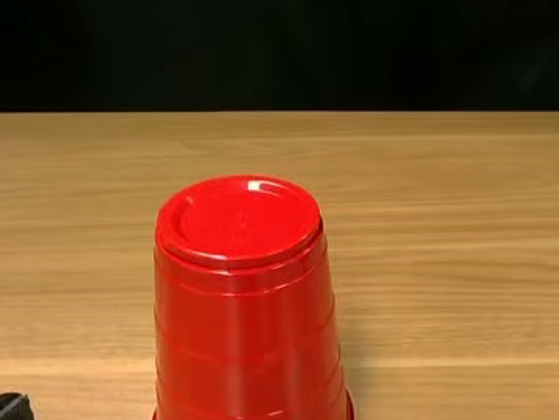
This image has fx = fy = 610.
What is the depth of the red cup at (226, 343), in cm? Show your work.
Physical span ~ 6.9 cm
Edges: (157, 343), (337, 343)
Span in pixels = 337 - 157 = 180 px
Depth = focal length * physical span / span in pixels = 610 * 6.9 / 180 = 23.4 cm
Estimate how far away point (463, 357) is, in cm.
32.3
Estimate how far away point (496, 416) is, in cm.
28.9
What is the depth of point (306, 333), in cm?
22.4
